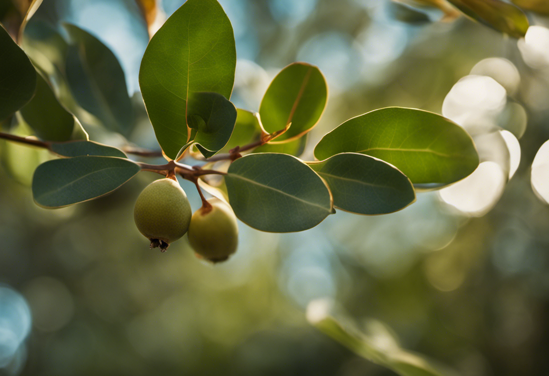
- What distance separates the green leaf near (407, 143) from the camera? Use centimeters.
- 14.6 cm
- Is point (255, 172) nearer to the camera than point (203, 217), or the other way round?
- Point (255, 172)
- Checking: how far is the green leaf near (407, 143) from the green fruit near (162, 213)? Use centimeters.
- 9.2 cm
